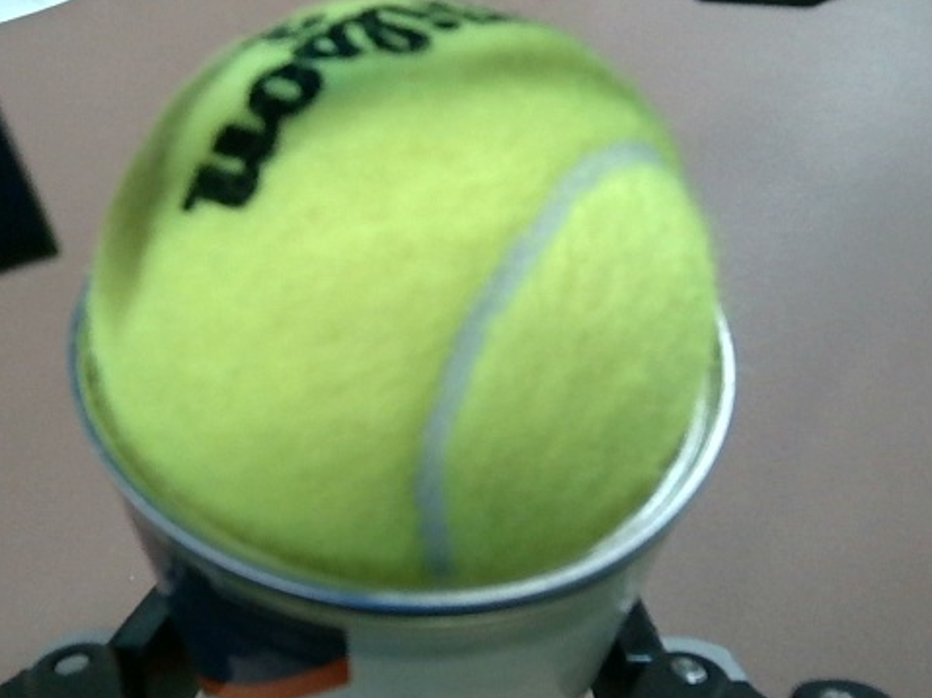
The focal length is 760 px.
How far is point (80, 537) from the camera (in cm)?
27.4
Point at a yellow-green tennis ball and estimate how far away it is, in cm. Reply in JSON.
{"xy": [398, 338], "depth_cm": 6.4}
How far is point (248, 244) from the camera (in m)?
0.064
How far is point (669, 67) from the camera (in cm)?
58.5
